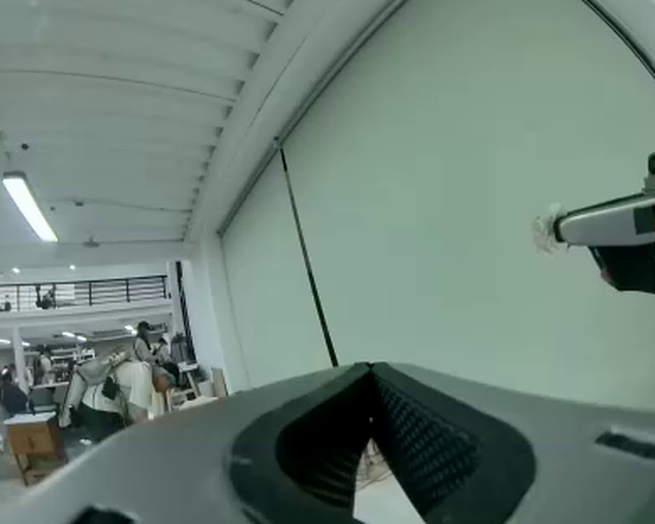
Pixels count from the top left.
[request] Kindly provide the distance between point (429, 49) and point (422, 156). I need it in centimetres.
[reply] Straight line: 49.1 centimetres.
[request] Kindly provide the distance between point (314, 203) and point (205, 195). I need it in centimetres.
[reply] Straight line: 160.0 centimetres.
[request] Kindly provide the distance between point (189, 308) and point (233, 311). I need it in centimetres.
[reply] Straight line: 175.3 centimetres.
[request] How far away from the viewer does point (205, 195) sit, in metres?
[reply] Roughly 2.505 metres.
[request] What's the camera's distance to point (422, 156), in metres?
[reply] Estimated at 0.916 metres.
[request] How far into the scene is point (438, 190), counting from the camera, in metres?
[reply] 0.885 metres or so.
